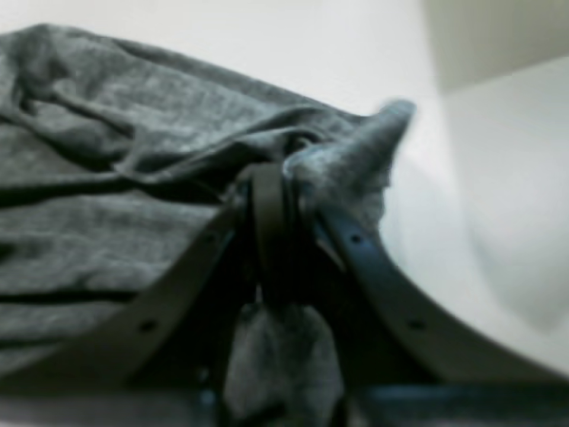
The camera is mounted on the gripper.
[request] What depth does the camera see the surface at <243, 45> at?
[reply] The surface at <243, 45> sits 21.7 centimeters from the camera.
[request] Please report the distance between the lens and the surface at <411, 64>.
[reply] Judging by eye, the surface at <411, 64> is 22.5 centimeters from the camera.
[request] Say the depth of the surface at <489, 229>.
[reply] The surface at <489, 229> lies at roughly 18.7 centimeters from the camera.
